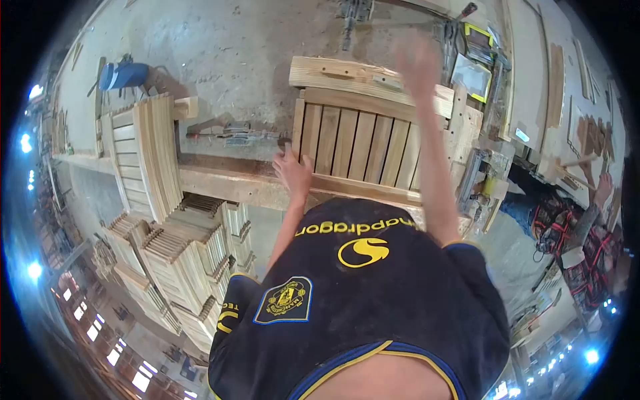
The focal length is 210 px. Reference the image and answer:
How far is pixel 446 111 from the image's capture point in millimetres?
482

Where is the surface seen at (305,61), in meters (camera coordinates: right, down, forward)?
(-0.054, -0.396, 0.476)

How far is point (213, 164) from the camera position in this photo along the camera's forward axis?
2.199 feet

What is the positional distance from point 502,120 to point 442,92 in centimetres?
28.1

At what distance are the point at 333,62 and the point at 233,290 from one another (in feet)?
1.929

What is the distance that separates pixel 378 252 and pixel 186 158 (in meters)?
0.787

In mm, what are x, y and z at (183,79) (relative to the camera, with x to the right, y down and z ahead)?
(-530, -459, 525)

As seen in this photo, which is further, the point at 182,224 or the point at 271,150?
the point at 182,224

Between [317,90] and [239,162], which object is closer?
[317,90]

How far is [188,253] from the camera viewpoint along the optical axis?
82.8 centimetres

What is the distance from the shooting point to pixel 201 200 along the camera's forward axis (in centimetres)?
115.6

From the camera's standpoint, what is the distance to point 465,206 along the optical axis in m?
0.568

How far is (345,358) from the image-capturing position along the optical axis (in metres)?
0.135

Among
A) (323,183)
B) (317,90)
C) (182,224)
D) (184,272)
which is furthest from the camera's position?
(182,224)

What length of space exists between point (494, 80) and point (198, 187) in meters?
1.141

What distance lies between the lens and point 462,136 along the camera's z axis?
507 millimetres

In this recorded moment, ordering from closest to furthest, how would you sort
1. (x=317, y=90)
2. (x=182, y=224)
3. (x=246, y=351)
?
(x=246, y=351)
(x=317, y=90)
(x=182, y=224)

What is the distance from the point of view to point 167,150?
55.2 cm

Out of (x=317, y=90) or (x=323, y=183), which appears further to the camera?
(x=323, y=183)

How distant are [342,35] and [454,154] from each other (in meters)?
0.500

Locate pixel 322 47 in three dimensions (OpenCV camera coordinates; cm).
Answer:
(-0.8, -46.1, 47.9)

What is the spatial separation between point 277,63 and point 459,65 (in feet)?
1.894

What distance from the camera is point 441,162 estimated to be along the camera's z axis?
32.5cm
